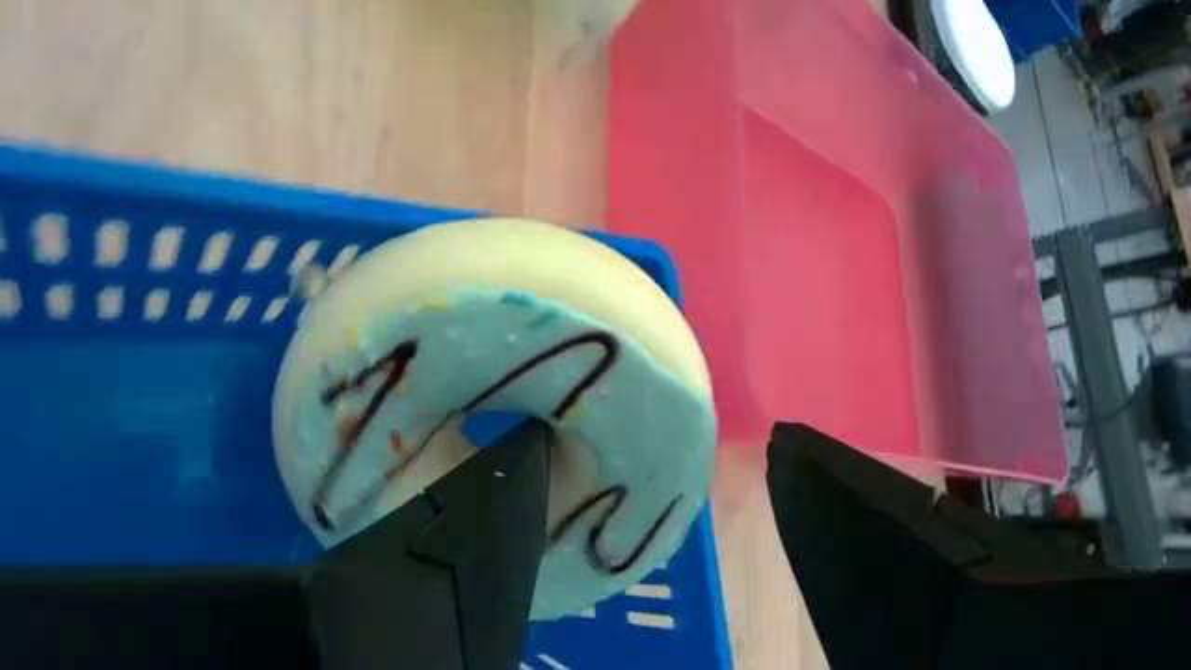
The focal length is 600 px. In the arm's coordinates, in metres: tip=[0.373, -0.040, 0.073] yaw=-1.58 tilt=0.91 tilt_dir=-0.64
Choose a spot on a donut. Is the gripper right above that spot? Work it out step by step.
Donut: pixel (495, 402)
Spot straight below the gripper: (657, 440)
Gap right in the picture ≈ -0.029 m
Gap up in the picture ≈ 0.004 m
Picture right, in the arm's axes = (cos(yaw), sin(yaw)) = (cos(-1.58), sin(-1.58)) = (-0.009, -1.000)
Picture up, in the arm's axes = (-sin(yaw), cos(yaw)) = (1.000, -0.009)
Move = gap right * picture right + gap up * picture up = -0.029 * (-0.009, -1.000) + 0.004 * (1.000, -0.009) = (0.004, 0.029) m
Goal = tip + move = (0.373, -0.040) + (0.004, 0.029) = (0.377, -0.011) m
Length of the move = sqrt(0.004^2 + 0.029^2) = 0.029 m
Lined up (within 0.02 m)? 0.029 >= 0.02, so no
